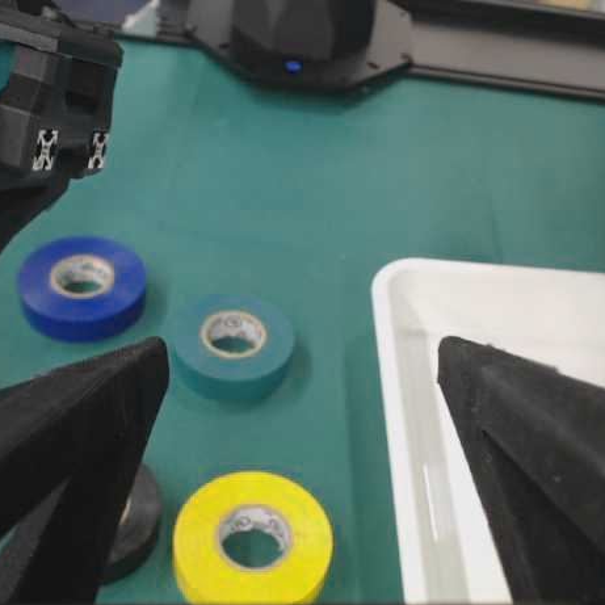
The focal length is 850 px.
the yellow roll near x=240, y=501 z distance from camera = 41 centimetres.
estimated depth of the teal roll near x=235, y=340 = 50 centimetres.
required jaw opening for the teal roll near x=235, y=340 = 7 centimetres.
